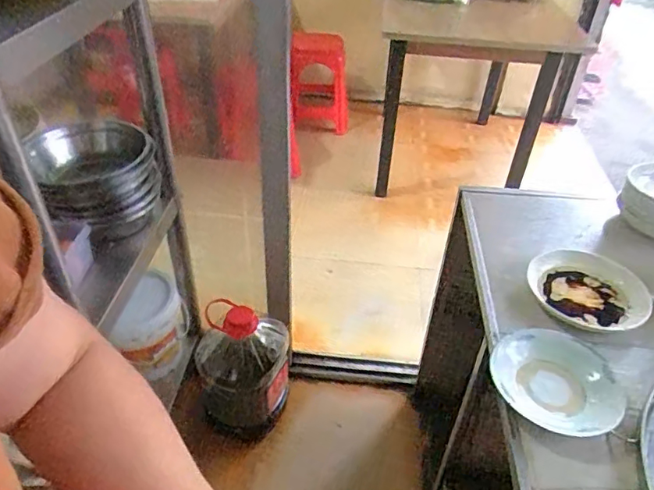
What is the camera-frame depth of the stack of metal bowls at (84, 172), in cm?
102.7
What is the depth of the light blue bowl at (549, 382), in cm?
66.8
